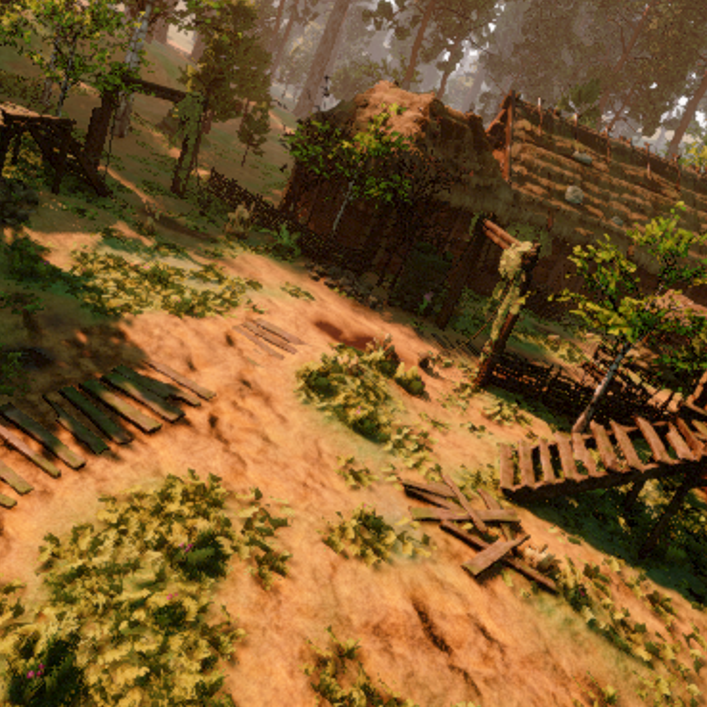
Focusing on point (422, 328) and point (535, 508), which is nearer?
point (535, 508)

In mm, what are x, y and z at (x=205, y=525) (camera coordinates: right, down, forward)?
(-1759, 1996, 7452)

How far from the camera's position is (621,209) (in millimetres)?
27424

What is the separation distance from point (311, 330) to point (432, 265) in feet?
19.0

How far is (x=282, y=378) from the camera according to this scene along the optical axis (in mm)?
12066

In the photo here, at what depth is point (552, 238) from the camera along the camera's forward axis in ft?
87.3

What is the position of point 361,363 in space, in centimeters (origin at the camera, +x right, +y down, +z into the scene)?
(15, 14, 1359)

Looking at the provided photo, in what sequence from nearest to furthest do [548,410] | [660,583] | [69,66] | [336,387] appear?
[660,583] < [336,387] < [548,410] < [69,66]

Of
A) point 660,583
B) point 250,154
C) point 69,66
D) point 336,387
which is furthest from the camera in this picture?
point 250,154

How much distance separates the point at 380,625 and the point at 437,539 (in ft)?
6.89

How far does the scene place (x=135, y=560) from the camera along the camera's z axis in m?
7.05

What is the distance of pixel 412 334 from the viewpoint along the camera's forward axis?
17.5 meters

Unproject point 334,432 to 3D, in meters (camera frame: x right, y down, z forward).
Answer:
(-0.36, 1.34, 11.14)

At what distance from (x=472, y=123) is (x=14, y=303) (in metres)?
18.5

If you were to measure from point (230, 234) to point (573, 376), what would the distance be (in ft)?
38.9

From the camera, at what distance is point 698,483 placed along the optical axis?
10.4m

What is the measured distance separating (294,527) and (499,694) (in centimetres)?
313

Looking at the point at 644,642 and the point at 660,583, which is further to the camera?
the point at 660,583

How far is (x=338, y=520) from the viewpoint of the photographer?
9.12 m

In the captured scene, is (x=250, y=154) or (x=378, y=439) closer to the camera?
(x=378, y=439)

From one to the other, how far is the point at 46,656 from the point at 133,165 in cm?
2104

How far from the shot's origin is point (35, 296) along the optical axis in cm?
1111

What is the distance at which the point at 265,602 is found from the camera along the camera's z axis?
7309 mm
